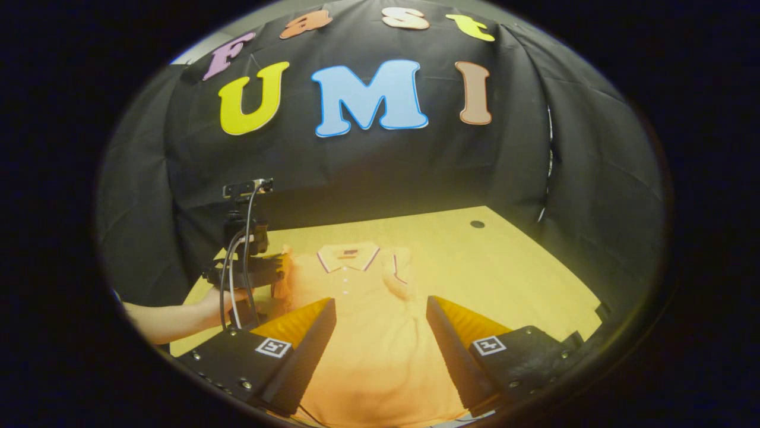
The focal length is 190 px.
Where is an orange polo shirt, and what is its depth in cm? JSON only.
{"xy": [383, 337], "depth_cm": 28.2}
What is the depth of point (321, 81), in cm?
41.6
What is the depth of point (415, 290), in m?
0.386
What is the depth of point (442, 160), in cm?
60.9
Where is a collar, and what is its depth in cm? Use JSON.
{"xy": [365, 250], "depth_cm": 52.2}
